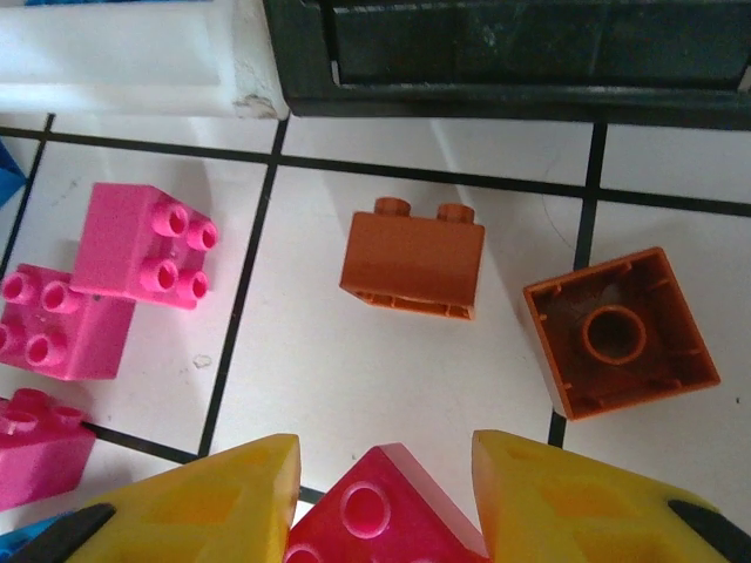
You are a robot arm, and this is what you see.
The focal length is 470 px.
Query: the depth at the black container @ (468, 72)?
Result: 11 cm
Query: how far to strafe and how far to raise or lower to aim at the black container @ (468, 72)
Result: right 2 cm and up 7 cm
